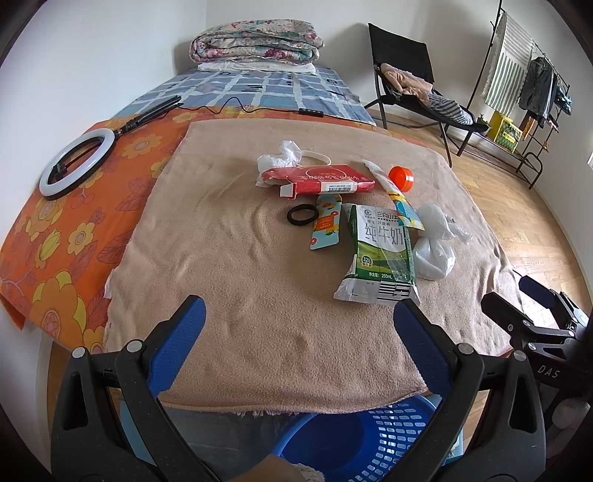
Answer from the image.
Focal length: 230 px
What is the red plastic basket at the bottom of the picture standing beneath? The basket is blue, not red; it is beneath the edge of the tan cloth.
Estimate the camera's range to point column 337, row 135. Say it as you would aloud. forty-five centimetres
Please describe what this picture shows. The picture shows a room in which empty packaging, plastic bags and other small items lie on a tan cloth, with gripper jaws in the foreground and a bed, a chair and a clothes rack behind.
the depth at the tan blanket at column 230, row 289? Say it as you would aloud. twenty-two centimetres
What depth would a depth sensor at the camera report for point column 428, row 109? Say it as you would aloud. seventy-eight centimetres
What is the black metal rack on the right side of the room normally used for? Hanging clothes
